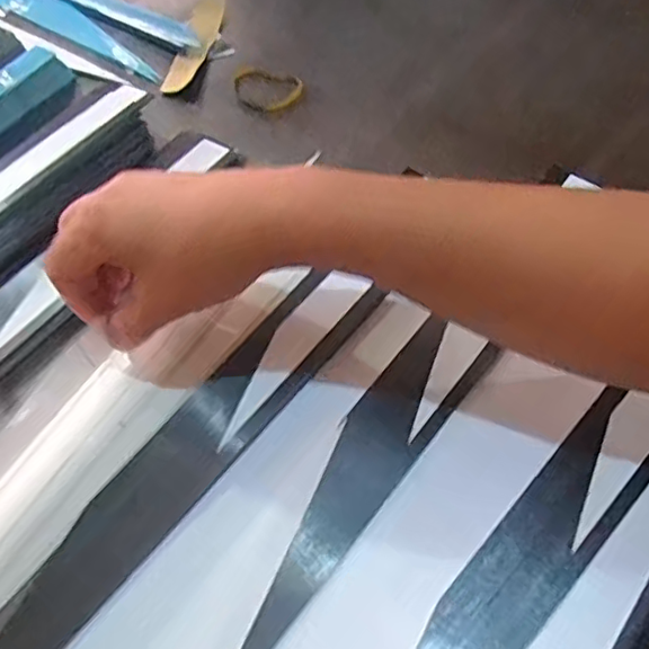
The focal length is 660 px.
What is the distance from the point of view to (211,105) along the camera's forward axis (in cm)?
47.3

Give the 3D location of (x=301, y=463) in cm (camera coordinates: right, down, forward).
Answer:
(-1.1, 6.6, 31.3)

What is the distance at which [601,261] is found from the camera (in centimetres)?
24.7

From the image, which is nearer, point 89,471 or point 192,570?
point 192,570

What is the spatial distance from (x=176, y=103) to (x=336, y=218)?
10.77 inches

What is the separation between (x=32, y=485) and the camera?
1.041 feet

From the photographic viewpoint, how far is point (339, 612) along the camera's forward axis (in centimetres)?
28.1

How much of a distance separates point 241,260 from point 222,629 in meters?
0.15

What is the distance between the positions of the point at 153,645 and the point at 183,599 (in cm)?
2.0

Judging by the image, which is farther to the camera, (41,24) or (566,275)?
(41,24)

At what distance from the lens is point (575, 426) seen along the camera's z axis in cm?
30.7

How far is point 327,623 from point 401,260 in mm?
156

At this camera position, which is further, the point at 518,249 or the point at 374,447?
the point at 374,447

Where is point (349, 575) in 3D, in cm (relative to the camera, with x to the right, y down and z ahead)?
(1.1, 11.0, 28.9)

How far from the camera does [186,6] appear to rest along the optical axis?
54.8 cm

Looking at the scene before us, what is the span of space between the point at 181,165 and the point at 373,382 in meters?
0.20

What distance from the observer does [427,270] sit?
264 mm

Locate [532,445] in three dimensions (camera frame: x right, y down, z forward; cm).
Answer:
(9.8, 5.7, 30.8)

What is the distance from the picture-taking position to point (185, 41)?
50.2cm

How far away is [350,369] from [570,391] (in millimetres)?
108

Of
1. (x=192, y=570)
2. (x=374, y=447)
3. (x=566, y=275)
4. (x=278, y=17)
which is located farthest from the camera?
(x=278, y=17)

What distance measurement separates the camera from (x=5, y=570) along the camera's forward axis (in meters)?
0.29

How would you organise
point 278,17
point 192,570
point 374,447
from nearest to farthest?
point 192,570 < point 374,447 < point 278,17
